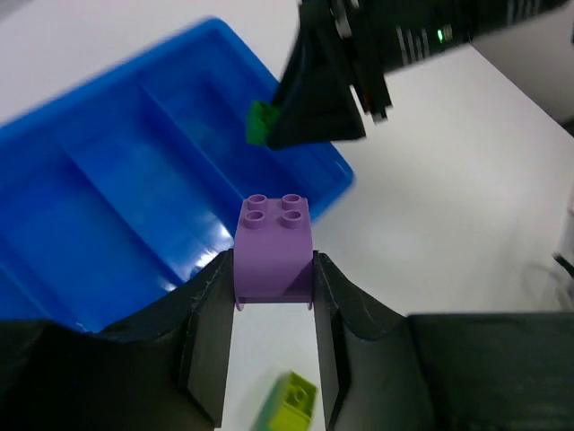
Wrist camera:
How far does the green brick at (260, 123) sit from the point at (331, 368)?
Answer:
~22.5 cm
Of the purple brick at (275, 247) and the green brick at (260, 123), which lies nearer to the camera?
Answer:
The purple brick
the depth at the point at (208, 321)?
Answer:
~9.4 cm
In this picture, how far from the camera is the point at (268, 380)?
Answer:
~33.5 cm
